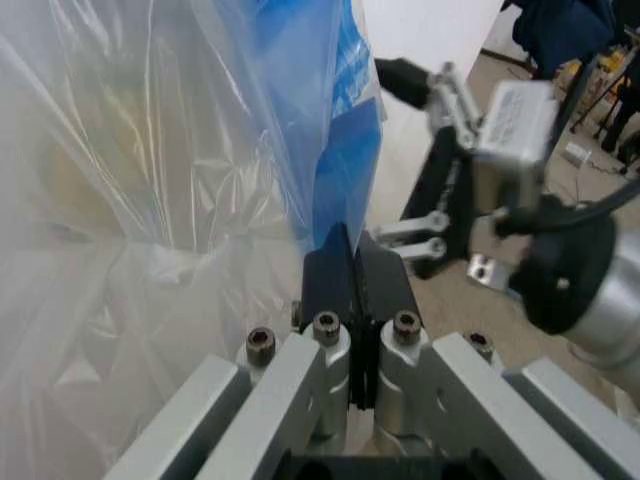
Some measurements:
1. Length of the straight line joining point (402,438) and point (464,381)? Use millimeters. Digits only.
35
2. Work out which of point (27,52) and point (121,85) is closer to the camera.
point (27,52)
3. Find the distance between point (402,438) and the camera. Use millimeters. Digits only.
96
